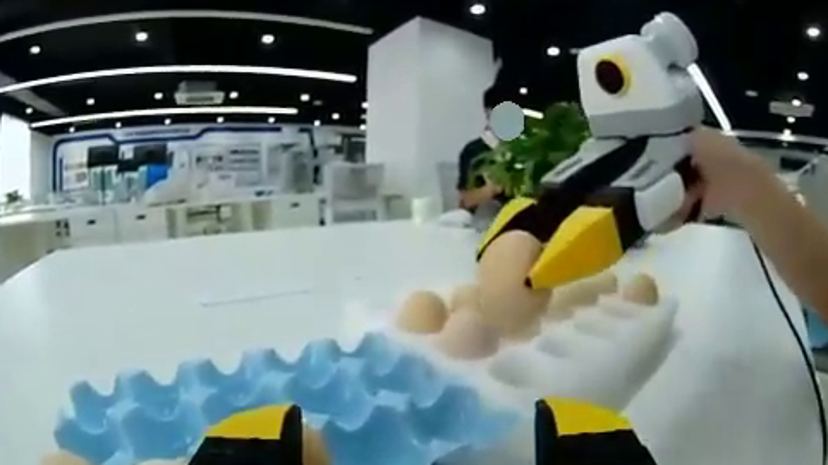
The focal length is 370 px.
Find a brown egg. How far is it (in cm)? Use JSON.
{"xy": [512, 304], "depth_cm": 16.4}
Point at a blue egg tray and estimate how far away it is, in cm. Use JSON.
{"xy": [390, 416], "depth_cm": 17.1}
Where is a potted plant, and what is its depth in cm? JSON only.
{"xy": [552, 139], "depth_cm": 73.9}
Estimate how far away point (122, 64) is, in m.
3.447
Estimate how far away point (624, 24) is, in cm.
303.6
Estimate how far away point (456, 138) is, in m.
3.631
